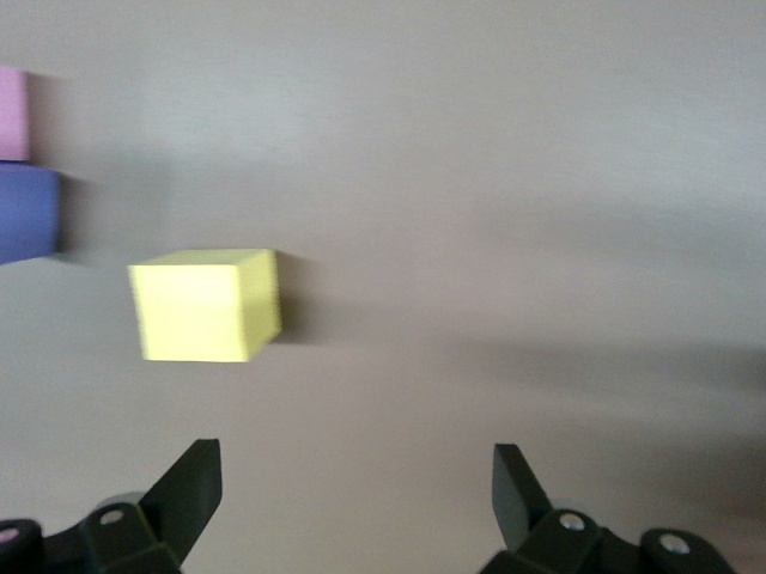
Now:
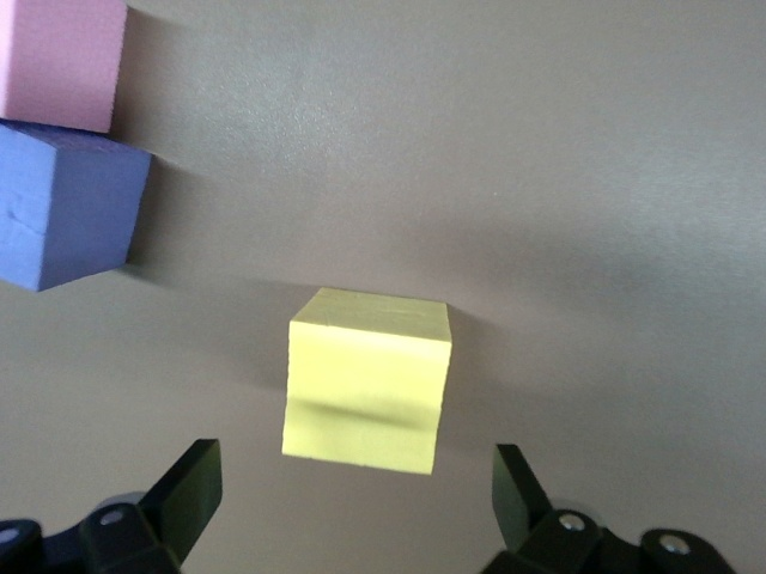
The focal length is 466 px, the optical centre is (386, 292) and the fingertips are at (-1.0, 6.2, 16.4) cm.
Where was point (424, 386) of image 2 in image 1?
[225, 296]
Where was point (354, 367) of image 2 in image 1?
[179, 291]
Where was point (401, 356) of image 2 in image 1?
[206, 278]
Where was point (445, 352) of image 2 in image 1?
[235, 272]
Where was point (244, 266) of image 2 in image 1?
[134, 242]
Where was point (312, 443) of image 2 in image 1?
[165, 349]
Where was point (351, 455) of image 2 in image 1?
[190, 354]
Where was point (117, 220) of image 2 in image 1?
[37, 220]
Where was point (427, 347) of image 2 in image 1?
[222, 269]
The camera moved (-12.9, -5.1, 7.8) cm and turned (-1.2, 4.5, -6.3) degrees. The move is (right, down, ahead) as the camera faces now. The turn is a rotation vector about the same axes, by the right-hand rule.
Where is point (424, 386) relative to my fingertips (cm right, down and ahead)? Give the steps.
Match in image 1: (225, 296)
Lens distortion: small
Without the rotation = (225, 296) rotated by (1.2, -4.5, 6.3) degrees = (184, 266)
Shift in x = 184 - 424 = -240 px
Pixels from centre = 184 - 386 = -202 px
Depth = (focal length × move right - pixels from centre × move ahead) / shift = (466 × (-12.9) - (-202) × 7.8) / (-240) = (-6011.4 - (-1575.6)) / (-240) = -4435.8 / (-240) = 18.5 cm
Right of the camera = (x - centre x) × depth / focal length = (424 - 386) × 18.5 / 466 = 1.5 cm
Down from the camera = (y - centre y) × depth / focal length = (386 - 292) × 18.5 / 466 = 3.7 cm
From the fingertips = (right, down, depth) - fingertips = (1.5, 3.7, 18.5) - (-1.0, 6.2, 16.4) = (2.5, -2.5, 2.1) cm
Would the fingertips close on that exact spot? no
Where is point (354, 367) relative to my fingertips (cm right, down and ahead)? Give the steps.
Match in image 1: (179, 291)
Lens distortion: small
Without the rotation = (179, 291) rotated by (1.2, -4.5, 6.3) degrees = (135, 255)
Shift in x = 135 - 354 = -219 px
Pixels from centre = 135 - 386 = -251 px
Depth = (focal length × move right - pixels from centre × move ahead) / shift = (466 × (-12.9) - (-251) × 7.8) / (-219) = (-6011.4 - (-1957.8)) / (-219) = -4053.6 / (-219) = 18.5 cm
Right of the camera = (x - centre x) × depth / focal length = (354 - 386) × 18.5 / 466 = -1.3 cm
Down from the camera = (y - centre y) × depth / focal length = (367 - 292) × 18.5 / 466 = 3.0 cm
From the fingertips = (right, down, depth) - fingertips = (-1.3, 3.0, 18.5) - (-1.0, 6.2, 16.4) = (-0.3, -3.2, 2.1) cm
Would the fingertips close on that exact spot? no
